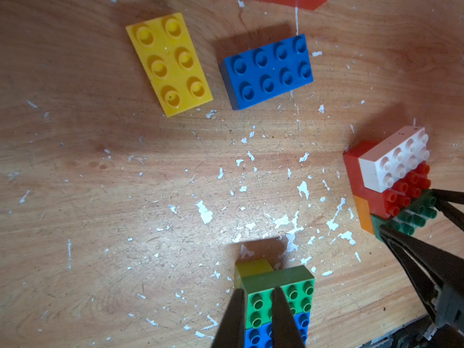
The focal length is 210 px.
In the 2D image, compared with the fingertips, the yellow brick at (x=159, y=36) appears higher.
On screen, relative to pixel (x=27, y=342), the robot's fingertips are higher.
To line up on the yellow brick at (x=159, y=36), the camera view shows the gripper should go up.
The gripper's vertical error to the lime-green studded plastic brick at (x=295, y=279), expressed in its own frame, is 67 mm down.
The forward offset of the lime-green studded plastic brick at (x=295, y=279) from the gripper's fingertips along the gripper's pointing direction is 65 mm.
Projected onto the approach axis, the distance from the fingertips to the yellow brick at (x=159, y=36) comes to 79 mm.
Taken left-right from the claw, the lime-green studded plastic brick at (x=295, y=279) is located 33 mm right.
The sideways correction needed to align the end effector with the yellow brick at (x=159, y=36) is 56 mm left.
